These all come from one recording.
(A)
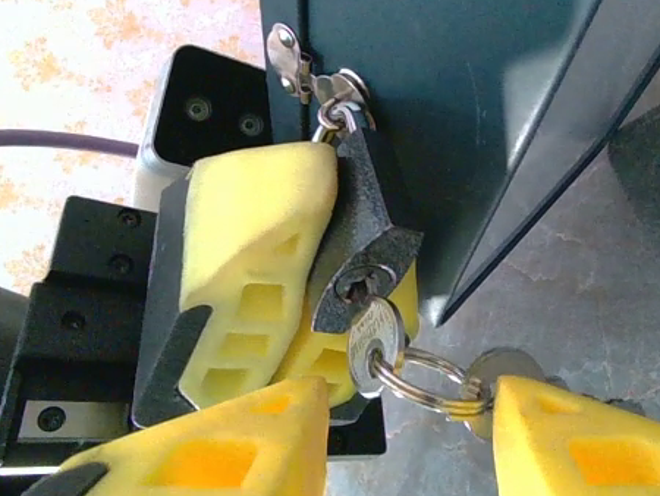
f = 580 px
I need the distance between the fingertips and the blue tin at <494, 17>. Approximately 63 millimeters
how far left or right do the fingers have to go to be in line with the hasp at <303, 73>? 27 millimeters to the left
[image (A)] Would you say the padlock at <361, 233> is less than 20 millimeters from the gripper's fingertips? No
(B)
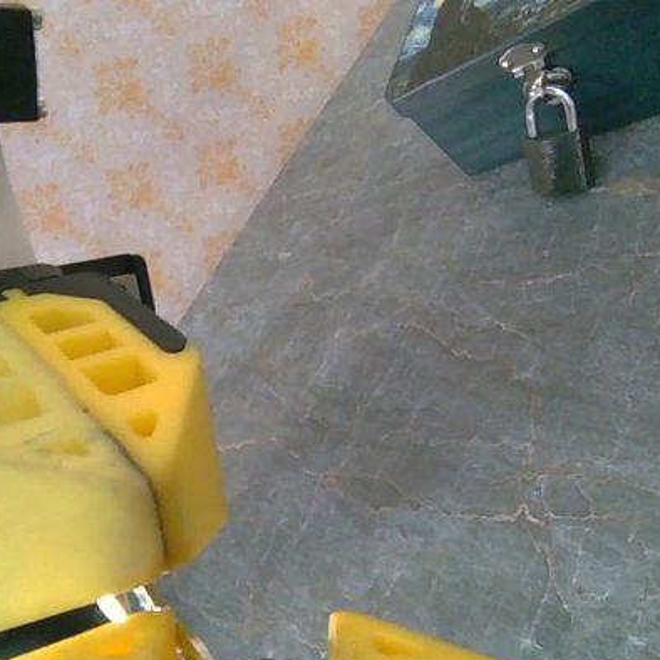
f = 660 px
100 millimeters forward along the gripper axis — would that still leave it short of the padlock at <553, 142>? Yes
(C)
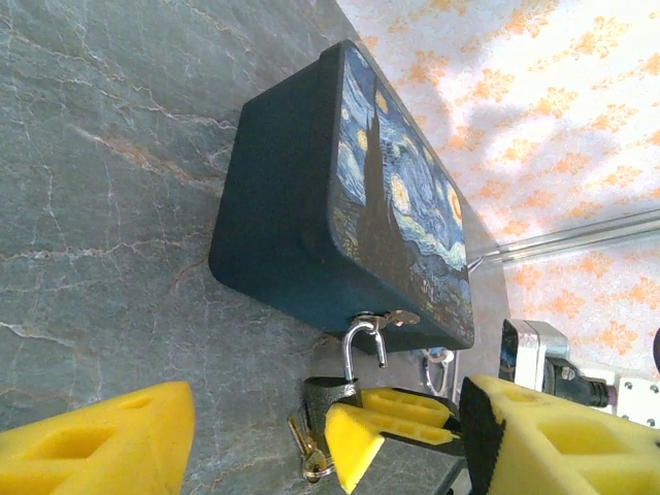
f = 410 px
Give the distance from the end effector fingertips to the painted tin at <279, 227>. Approximately 93 millimeters
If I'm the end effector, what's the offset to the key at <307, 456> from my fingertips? 12 millimeters to the left / 125 millimeters down / 78 millimeters forward
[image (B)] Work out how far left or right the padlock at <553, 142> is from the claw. 145 millimeters to the right
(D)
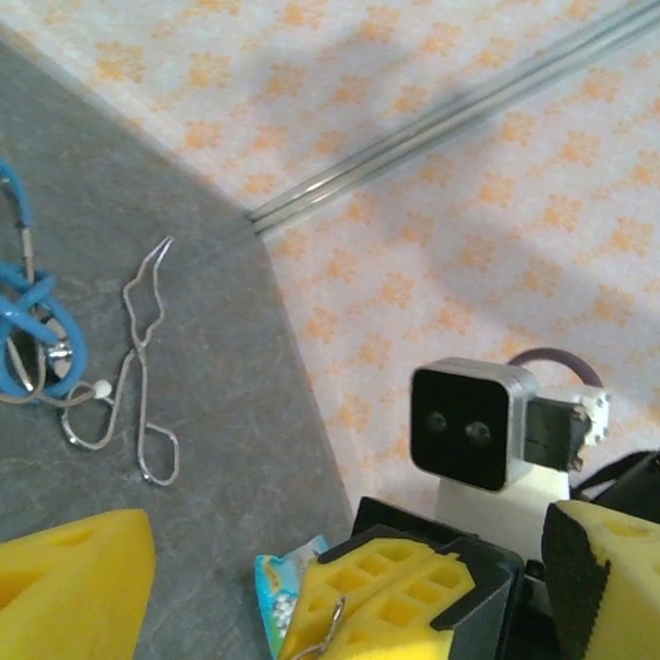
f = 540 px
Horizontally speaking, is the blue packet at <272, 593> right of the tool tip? No
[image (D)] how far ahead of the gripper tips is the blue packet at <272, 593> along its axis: Approximately 228 millimeters
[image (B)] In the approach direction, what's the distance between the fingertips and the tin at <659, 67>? Approximately 254 millimeters
